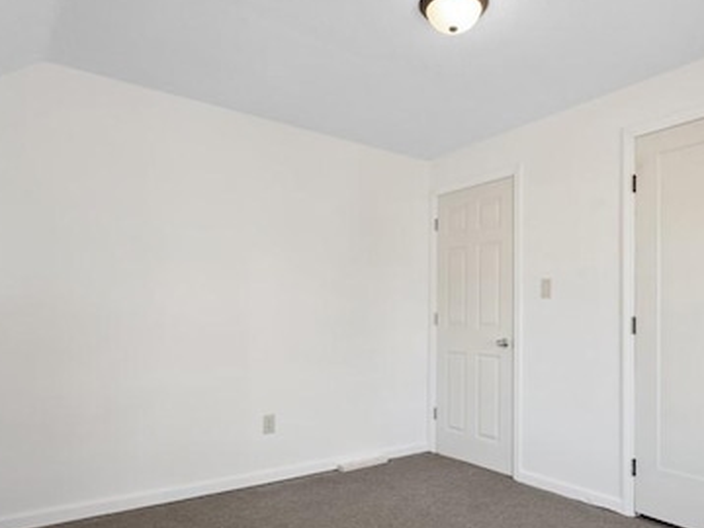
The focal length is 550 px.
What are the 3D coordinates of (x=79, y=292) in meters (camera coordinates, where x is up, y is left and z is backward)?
(-0.16, 1.41, -3.06)

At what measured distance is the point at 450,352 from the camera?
4.14 meters

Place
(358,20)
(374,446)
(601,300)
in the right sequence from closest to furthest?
(358,20)
(601,300)
(374,446)

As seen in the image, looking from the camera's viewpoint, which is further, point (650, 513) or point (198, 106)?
point (198, 106)

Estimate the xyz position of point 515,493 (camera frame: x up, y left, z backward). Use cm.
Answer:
(-140, -100, -316)

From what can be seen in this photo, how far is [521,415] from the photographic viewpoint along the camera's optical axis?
3453 mm

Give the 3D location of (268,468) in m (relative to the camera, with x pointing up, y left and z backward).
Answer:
(-1.32, 0.52, -3.53)

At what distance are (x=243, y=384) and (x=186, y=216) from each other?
1.07 m

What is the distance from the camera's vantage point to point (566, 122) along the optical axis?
3.32 m

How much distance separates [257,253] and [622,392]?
7.68 ft

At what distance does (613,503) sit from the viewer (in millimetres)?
2841

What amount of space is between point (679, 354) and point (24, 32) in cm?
337

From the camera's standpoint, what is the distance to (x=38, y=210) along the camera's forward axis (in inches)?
118

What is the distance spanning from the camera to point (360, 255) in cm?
406

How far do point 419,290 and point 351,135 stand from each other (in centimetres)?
127

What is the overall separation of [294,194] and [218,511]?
6.58 ft

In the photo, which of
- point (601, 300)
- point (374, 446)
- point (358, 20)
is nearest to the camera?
point (358, 20)

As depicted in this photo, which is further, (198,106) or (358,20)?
(198,106)

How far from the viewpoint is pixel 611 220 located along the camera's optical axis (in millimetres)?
3007

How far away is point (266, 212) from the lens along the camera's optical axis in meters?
3.68

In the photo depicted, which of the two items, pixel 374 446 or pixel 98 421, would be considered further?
pixel 374 446

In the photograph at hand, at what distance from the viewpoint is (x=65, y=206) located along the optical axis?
3.07 metres

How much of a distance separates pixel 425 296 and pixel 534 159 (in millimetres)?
1373
